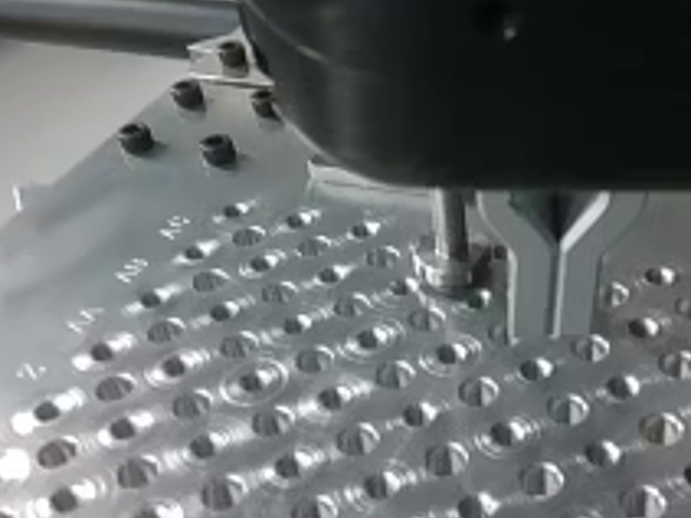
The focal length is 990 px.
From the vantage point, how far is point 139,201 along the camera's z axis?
0.993ft

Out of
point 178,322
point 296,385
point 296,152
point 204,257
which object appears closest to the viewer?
point 296,385

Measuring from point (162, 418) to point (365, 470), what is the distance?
0.165 ft

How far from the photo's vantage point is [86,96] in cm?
184.9

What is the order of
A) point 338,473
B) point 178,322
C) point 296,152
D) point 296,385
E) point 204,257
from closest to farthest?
point 338,473 < point 296,385 < point 178,322 < point 204,257 < point 296,152

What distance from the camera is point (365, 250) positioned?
26.7 centimetres

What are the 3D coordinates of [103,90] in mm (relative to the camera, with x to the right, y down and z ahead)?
(-431, -304, 1864)

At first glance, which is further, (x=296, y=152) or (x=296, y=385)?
(x=296, y=152)

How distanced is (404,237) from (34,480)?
108mm

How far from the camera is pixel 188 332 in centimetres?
25.1

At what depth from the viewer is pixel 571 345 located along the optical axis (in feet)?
0.741

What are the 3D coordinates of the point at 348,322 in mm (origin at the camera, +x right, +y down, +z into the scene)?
(1, 16, 245)

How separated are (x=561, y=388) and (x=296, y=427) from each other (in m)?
0.059

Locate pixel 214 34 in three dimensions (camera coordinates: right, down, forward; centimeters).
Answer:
(-6.0, -10.4, 47.1)

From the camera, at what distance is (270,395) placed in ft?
0.751

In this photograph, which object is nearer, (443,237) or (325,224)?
(443,237)

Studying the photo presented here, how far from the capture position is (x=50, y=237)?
294 millimetres

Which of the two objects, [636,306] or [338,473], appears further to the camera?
[636,306]

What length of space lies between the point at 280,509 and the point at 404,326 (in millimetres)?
57

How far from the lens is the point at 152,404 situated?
0.763 ft

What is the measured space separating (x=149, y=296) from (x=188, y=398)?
0.135 ft

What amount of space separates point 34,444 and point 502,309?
4.31 inches

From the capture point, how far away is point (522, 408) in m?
0.213
